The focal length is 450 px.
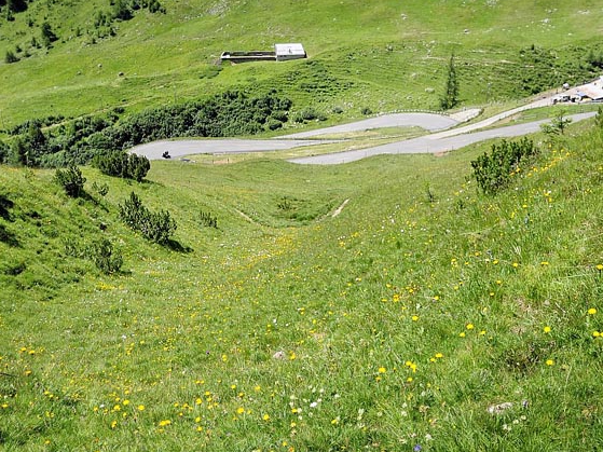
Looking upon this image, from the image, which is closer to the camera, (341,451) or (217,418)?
(341,451)

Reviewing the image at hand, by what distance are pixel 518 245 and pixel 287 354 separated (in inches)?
199

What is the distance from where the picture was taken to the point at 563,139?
1496 centimetres

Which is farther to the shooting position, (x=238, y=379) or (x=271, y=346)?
(x=271, y=346)

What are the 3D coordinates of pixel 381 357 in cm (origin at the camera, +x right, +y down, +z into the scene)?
(120, 197, 664)

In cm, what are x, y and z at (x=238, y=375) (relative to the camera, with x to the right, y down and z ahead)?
(-119, 287, 853)

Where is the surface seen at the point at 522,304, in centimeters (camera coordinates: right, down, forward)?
(320, 114, 639)

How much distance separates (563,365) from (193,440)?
15.6 feet

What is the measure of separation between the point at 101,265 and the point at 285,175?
37.9 metres

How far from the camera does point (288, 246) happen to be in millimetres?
25016

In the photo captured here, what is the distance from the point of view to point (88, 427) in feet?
24.6

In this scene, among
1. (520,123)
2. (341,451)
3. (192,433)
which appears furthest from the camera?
(520,123)

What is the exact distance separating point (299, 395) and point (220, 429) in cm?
117

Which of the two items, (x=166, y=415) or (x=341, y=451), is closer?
(x=341, y=451)

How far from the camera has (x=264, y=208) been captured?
3960 cm

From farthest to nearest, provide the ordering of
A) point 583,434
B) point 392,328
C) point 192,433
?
point 392,328 → point 192,433 → point 583,434

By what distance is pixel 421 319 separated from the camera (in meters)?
7.30

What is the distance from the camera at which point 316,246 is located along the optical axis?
20.1 metres

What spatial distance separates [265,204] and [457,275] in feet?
108

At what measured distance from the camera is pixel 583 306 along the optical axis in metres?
5.59

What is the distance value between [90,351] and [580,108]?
259ft

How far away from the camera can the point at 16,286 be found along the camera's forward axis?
55.4 ft

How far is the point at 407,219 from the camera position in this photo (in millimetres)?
15536
